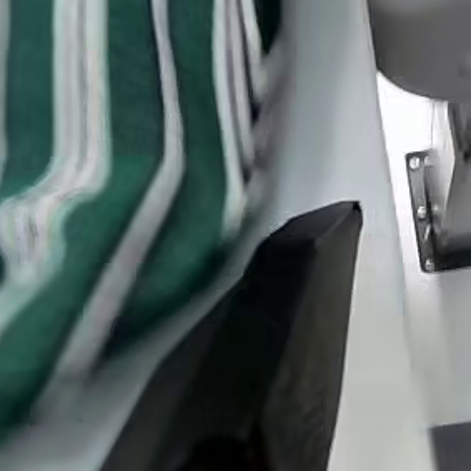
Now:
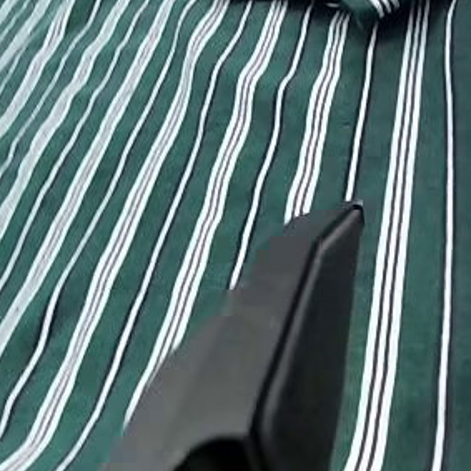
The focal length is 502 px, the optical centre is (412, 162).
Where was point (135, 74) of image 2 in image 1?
out of view
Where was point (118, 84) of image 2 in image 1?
out of view
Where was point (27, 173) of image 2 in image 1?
out of view
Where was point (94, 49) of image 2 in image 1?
out of view
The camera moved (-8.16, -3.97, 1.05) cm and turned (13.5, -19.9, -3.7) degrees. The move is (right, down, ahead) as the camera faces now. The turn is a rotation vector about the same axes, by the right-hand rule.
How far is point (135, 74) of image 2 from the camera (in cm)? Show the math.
In image 1: out of view, so can't triangulate
Depth by eye ≈ 27.1 cm
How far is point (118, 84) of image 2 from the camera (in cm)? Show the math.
In image 1: out of view, so can't triangulate
Depth by eye ≈ 27.0 cm
